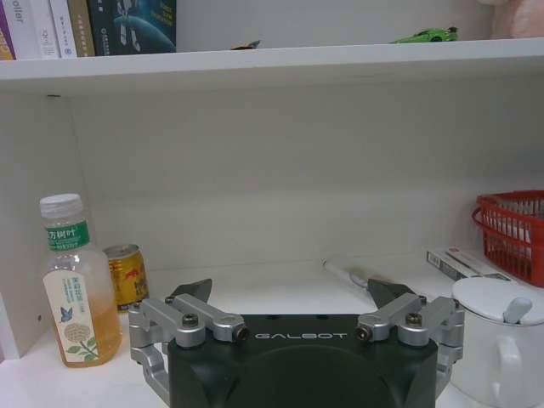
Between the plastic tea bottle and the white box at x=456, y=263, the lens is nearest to the plastic tea bottle.
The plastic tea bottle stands 0.200 m high.
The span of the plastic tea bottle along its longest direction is 0.204 m.
